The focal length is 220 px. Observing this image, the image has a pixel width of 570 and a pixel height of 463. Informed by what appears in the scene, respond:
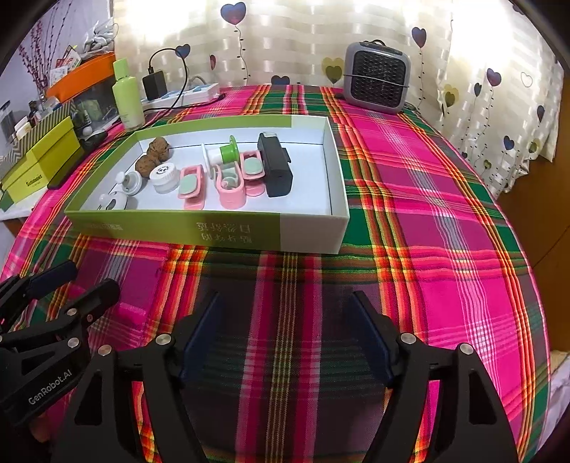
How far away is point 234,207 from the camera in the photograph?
0.534ft

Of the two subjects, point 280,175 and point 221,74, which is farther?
point 221,74

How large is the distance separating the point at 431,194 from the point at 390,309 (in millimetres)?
138

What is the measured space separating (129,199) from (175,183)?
0.06m

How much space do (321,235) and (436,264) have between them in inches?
3.68

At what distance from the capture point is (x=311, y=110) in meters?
0.31

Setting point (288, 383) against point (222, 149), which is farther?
point (222, 149)

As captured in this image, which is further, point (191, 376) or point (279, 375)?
point (279, 375)

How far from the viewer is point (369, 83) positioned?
0.931ft

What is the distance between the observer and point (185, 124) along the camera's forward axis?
207mm

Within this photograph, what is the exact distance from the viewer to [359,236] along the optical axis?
0.15 m

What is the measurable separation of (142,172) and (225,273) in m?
0.14

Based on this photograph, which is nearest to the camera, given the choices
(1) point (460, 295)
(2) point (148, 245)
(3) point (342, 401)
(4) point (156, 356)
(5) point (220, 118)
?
(4) point (156, 356)

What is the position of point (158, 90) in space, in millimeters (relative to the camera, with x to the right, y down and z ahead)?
(-277, -332, 346)

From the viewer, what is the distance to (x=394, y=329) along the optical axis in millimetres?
78

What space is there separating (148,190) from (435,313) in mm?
261

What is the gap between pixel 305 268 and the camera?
134mm

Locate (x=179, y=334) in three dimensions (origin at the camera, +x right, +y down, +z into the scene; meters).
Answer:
(-0.041, 0.038, 0.074)

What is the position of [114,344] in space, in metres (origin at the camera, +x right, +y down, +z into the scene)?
(-0.109, 0.068, 0.098)

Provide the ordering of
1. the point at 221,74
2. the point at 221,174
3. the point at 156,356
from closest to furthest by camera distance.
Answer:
the point at 156,356 < the point at 221,174 < the point at 221,74

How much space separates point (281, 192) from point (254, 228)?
57mm

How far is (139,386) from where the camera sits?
8.4cm

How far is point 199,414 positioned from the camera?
0.08 meters
